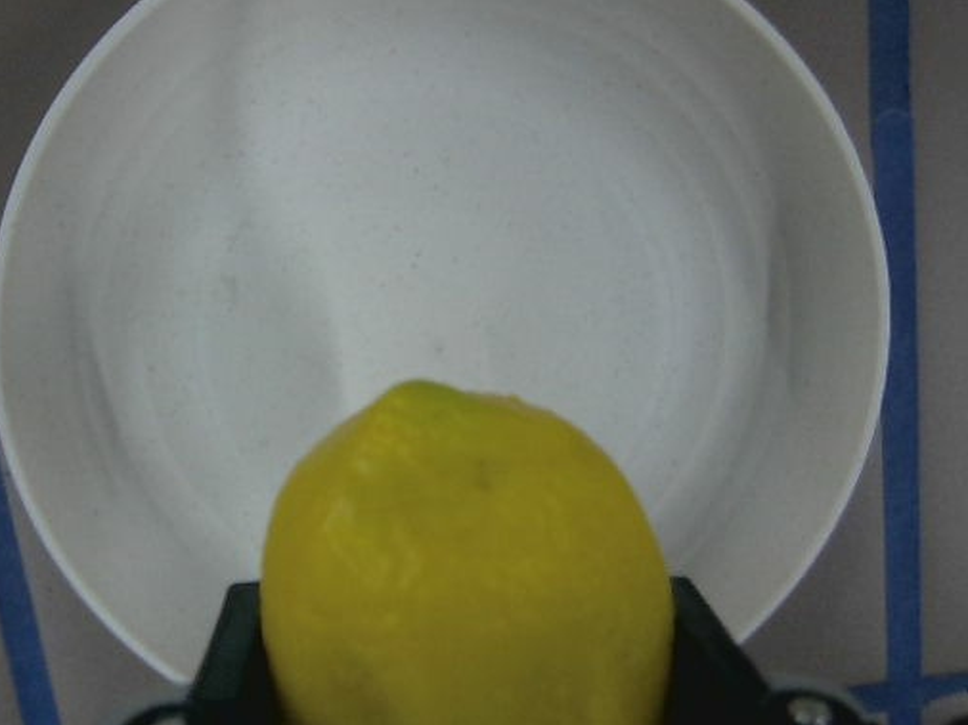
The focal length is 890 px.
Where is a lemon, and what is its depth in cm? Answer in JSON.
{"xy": [467, 603], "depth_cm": 12.3}
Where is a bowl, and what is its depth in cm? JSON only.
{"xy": [462, 138], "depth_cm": 20.8}
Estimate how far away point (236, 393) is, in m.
0.218
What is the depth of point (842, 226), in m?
0.195
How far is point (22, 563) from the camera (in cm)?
23.1
